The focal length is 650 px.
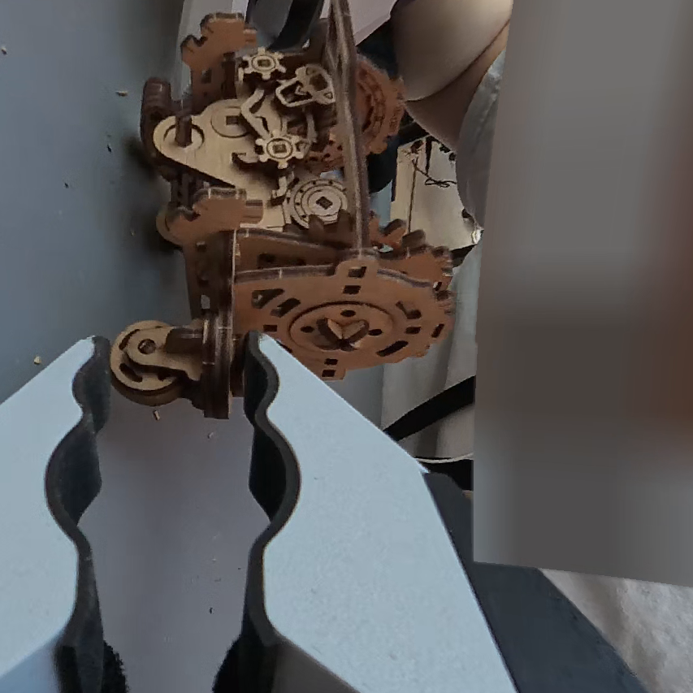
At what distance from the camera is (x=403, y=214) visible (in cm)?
78.3

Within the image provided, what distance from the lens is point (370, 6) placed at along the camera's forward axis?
0.707 feet

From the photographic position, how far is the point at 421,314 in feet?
0.518

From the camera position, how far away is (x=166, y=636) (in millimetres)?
169

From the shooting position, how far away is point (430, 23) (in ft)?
1.368
